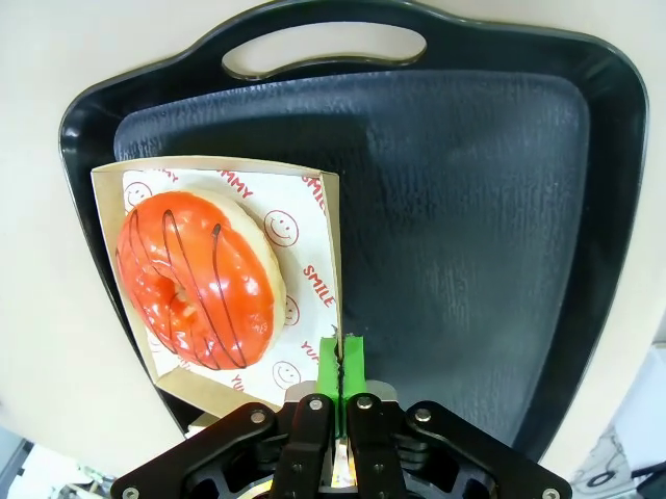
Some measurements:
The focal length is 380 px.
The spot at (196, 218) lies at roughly 128 millimetres from the camera.
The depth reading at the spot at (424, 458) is 91 millimetres.
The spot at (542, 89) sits 141 millimetres from the camera.
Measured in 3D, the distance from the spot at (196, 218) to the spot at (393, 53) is 105 millimetres.
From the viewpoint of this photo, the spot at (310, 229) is 137 millimetres away.
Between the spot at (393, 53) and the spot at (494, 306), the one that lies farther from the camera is the spot at (494, 306).
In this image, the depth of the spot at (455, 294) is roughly 198 millimetres.
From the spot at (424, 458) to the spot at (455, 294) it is 120 millimetres.
